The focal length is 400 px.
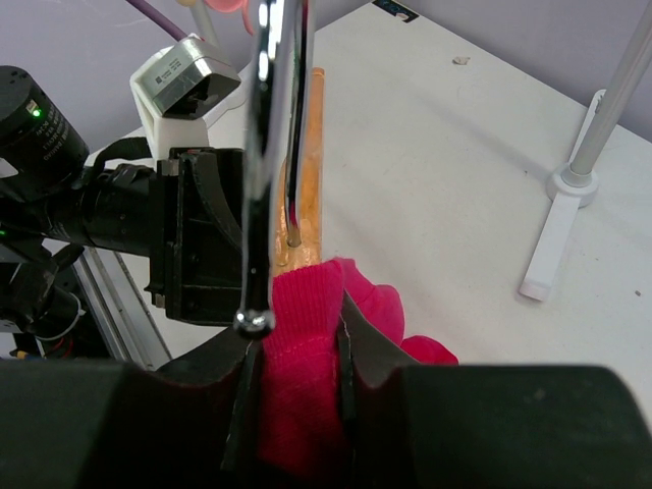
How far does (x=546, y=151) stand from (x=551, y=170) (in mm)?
37

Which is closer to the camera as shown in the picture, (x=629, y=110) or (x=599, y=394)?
(x=599, y=394)

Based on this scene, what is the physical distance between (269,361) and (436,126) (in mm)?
608

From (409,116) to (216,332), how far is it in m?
0.45

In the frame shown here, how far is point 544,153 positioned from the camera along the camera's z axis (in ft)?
1.89

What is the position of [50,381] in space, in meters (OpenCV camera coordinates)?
(-0.023, 0.011, 0.033)

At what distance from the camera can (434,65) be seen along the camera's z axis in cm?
70.2

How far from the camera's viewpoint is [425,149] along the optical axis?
60.7 cm

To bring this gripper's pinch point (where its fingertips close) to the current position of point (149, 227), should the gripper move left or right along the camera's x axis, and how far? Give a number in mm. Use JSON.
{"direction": "left", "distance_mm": 97}

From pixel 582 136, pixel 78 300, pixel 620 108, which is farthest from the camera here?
pixel 582 136

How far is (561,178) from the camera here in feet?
1.69

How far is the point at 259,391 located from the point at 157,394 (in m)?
0.05

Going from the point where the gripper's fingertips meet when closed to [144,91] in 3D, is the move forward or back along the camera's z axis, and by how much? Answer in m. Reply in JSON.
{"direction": "forward", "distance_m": 0.074}

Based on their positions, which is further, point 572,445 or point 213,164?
point 213,164

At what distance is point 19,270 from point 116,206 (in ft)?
0.87

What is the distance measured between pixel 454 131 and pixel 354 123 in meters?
0.16

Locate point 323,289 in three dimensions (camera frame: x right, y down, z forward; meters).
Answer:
(-0.001, 0.010, 0.102)

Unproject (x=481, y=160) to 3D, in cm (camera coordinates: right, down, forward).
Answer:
(22.7, -13.2, 58.2)

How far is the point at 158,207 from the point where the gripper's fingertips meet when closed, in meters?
0.13

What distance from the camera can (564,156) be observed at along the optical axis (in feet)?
1.86

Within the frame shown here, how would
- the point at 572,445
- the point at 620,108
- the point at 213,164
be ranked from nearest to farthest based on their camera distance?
the point at 572,445
the point at 213,164
the point at 620,108

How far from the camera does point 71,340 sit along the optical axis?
1.645 ft

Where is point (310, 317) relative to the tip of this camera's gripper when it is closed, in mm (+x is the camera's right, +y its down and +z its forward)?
(2, 0, -50)

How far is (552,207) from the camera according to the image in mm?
506

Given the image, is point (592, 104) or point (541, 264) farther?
point (592, 104)

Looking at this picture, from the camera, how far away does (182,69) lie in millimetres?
218

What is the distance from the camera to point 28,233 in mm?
280
